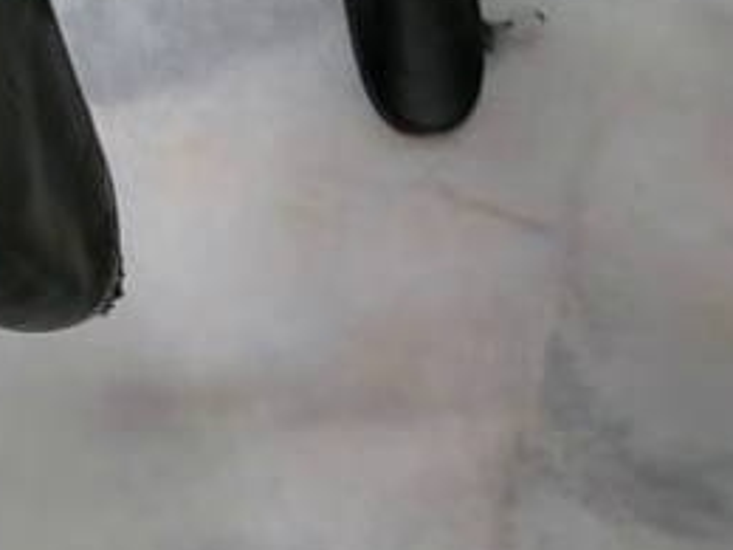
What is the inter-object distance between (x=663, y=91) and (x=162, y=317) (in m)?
0.300

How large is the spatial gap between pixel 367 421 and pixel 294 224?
114 mm

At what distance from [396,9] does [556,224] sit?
0.142 metres

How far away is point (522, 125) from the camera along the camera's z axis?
627 mm

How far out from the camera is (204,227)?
62.3 centimetres

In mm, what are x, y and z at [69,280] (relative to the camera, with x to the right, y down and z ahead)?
(-25, 1, 98)

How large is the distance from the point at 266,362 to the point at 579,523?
0.639ft

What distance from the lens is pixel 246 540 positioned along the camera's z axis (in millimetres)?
613

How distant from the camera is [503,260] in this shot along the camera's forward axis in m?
0.623

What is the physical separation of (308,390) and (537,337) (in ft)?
0.422

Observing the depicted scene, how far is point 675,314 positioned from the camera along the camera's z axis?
0.623 meters

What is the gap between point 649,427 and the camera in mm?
620

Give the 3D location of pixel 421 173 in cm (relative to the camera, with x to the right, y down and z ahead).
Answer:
(3.1, -5.4, 62.5)

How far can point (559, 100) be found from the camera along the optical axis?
62.8 cm

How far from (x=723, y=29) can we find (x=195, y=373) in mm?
345

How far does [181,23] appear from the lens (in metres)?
0.628

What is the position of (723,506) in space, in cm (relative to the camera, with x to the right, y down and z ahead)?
(20.2, 13.0, 61.9)

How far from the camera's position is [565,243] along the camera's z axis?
0.624m
